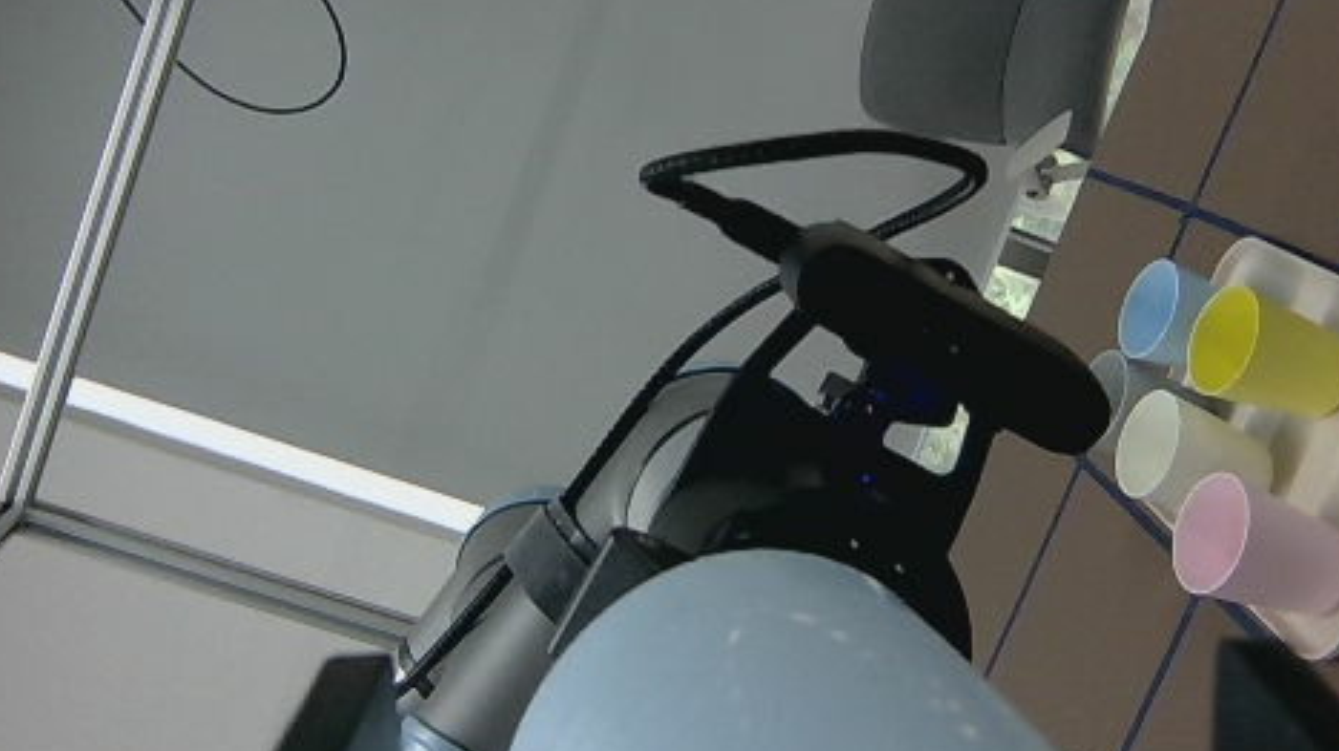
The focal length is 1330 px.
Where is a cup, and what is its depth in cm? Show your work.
Position in the image: (1245, 546)
Edges: (1253, 603), (1274, 496)
Size in the image = √((1274 - 1253)² + (603 - 496)²) = 109 px
True size ≈ 6.5 cm
Depth = focal length × true size / size in the image = 1330 × 6.5 / 109 = 79.3 cm
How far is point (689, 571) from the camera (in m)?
0.18
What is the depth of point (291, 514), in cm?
240.2
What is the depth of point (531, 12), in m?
2.35
